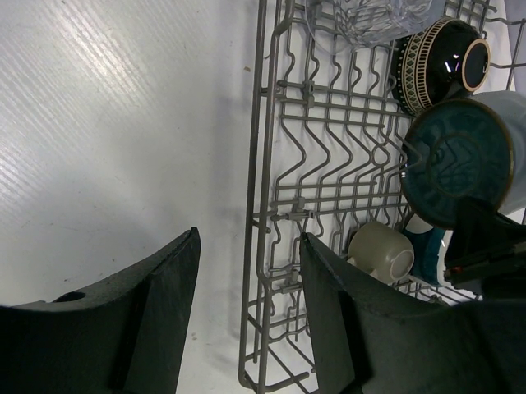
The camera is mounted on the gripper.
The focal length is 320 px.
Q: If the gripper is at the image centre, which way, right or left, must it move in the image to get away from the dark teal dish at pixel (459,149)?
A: Left.
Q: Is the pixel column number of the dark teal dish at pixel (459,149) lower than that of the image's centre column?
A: No.
